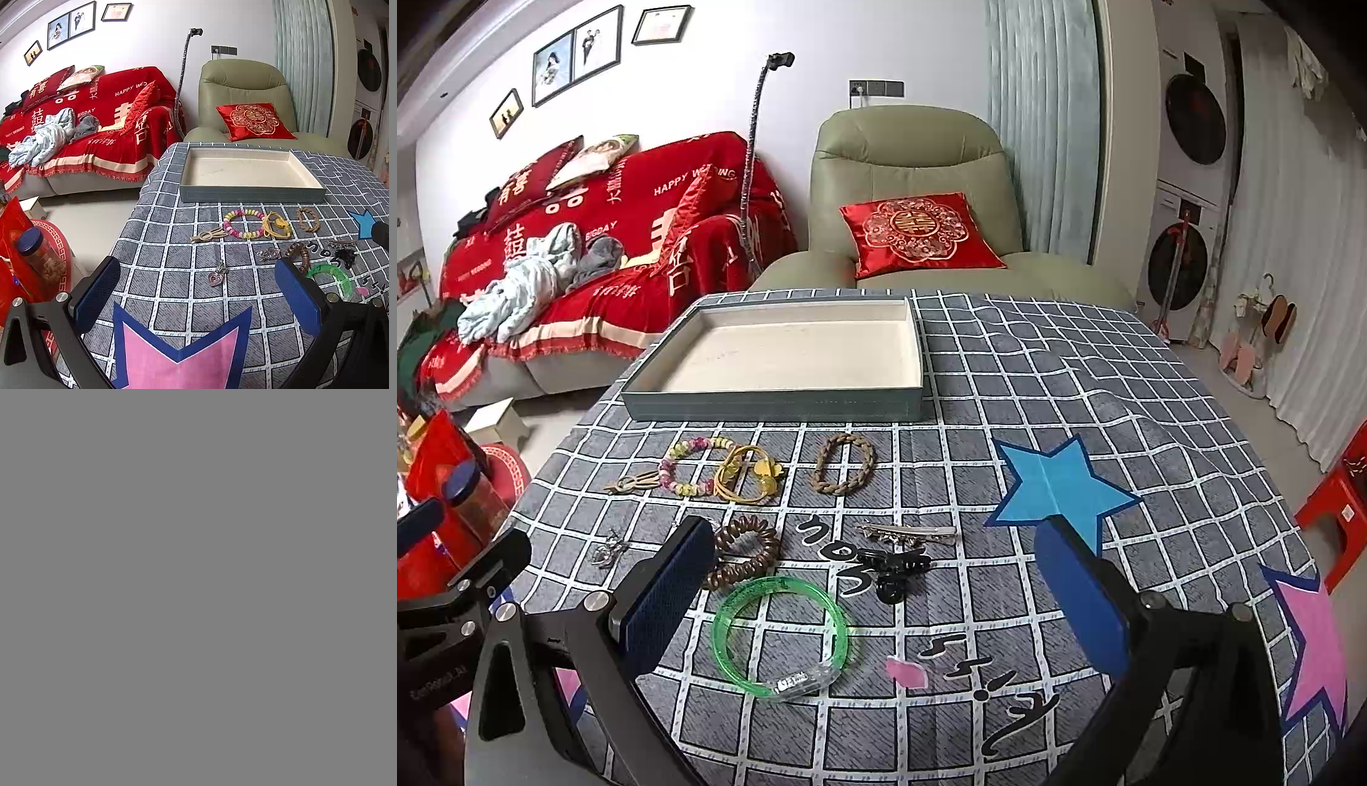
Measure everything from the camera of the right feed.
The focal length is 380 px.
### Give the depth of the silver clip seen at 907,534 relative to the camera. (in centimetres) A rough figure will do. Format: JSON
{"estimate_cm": 23}

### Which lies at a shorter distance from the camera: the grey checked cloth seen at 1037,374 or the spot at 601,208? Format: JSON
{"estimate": "grey checked cloth seen at 1037,374"}

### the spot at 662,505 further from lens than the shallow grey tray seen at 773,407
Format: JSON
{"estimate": false}

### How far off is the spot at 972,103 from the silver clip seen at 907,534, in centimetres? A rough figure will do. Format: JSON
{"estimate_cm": 199}

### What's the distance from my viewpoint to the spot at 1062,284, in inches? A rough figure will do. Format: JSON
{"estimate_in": 35}

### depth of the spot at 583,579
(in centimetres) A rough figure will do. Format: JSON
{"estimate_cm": 18}

